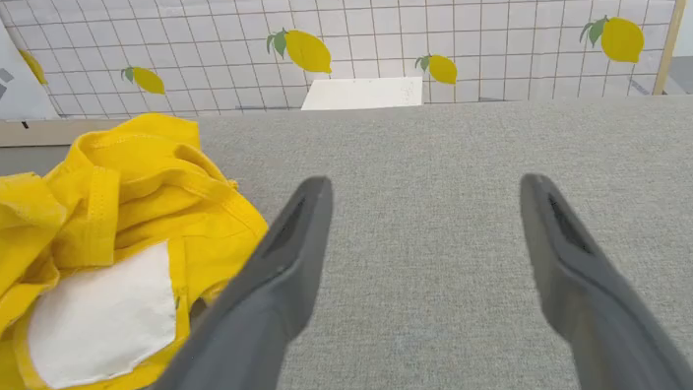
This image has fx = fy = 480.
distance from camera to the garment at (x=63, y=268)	247 millimetres
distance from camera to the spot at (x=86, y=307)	234 millimetres
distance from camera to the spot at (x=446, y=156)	345 millimetres
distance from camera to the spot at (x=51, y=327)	229 millimetres
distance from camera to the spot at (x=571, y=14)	773 millimetres
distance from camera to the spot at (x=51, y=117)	1089 millimetres
